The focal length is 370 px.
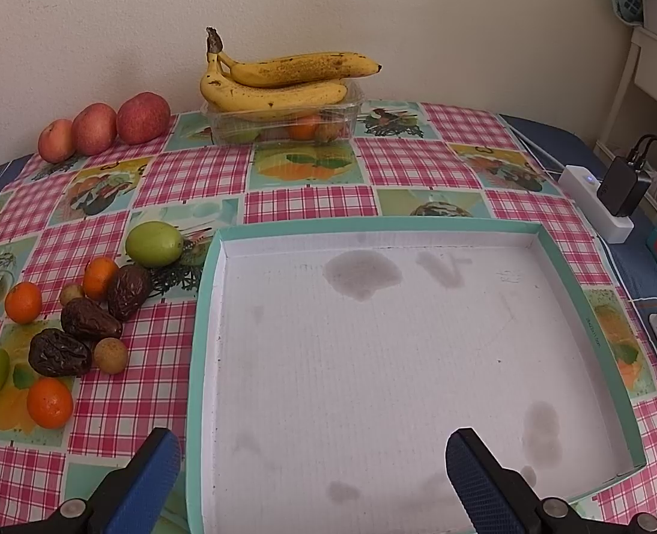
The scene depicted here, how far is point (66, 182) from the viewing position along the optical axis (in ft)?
1.282

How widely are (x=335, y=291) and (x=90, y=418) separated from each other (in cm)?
20.3

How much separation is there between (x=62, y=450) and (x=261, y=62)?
0.440 m

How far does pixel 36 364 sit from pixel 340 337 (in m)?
0.227

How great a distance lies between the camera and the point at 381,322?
0.847 feet

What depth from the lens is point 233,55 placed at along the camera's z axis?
467 mm

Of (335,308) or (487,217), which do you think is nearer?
(335,308)

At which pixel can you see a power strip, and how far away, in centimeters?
(595,202), 35.8 centimeters

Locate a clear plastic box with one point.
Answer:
(283, 124)

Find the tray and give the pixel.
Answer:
(202, 400)

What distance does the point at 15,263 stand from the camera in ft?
0.993

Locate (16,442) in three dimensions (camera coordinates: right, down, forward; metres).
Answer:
(-0.236, 0.119, 0.179)

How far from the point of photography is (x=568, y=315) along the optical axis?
264 mm

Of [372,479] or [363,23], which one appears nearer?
[372,479]

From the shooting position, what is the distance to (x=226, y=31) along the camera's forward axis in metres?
0.440

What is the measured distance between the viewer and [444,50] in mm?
482

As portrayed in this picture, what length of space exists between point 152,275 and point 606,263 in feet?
1.485

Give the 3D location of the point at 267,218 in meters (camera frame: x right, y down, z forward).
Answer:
(-0.055, -0.045, 0.333)

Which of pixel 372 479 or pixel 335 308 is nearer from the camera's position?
pixel 372 479

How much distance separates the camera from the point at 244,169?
1.250 ft
